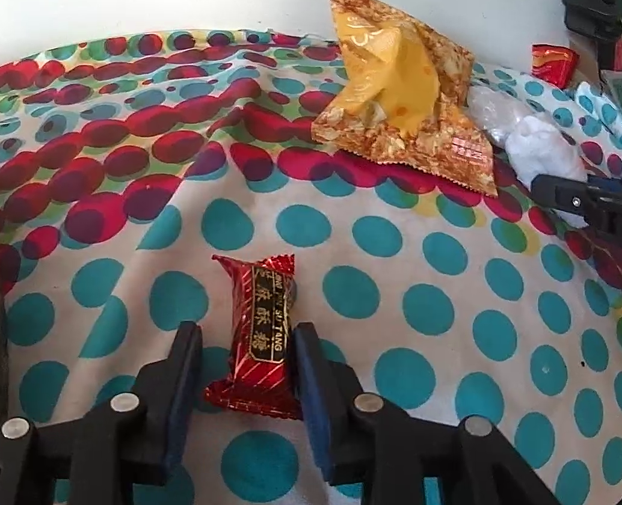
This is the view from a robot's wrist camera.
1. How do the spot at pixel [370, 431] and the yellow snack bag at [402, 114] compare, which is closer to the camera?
The spot at pixel [370, 431] is nearer.
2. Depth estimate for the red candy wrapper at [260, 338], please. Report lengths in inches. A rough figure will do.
4 inches, roughly.
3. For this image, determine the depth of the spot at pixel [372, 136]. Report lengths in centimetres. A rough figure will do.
Roughly 19 centimetres from the viewpoint.
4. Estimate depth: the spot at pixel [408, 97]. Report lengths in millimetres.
About 181 millimetres from the camera.
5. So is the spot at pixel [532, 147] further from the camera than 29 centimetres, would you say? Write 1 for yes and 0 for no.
0
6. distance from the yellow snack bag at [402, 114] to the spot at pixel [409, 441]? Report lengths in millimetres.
Close to 168 millimetres.
